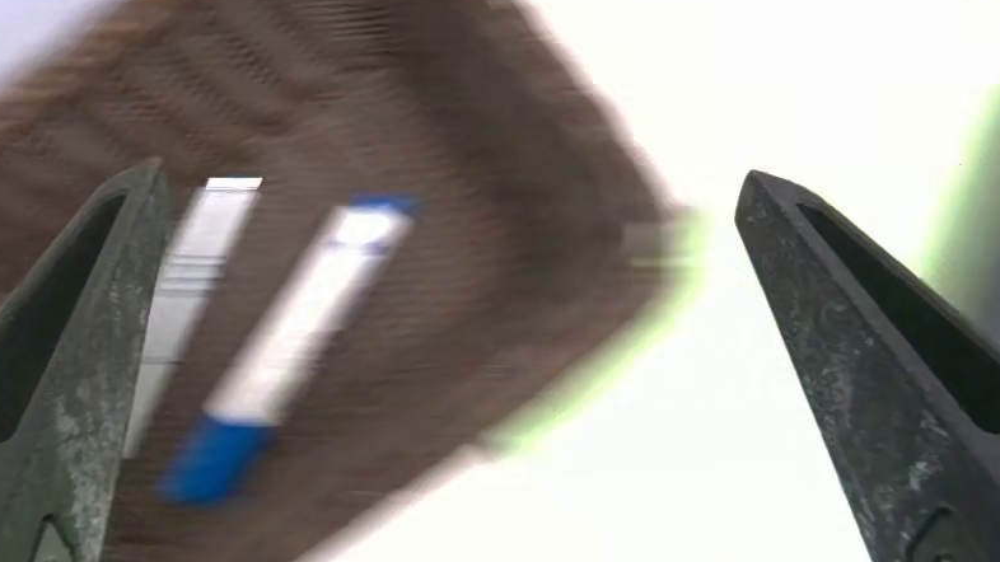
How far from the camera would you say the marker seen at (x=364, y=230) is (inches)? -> Roughly 14.0 inches
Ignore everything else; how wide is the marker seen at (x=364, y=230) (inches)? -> Roughly 1.2 inches
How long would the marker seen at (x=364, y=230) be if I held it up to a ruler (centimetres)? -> Roughly 15.6 centimetres
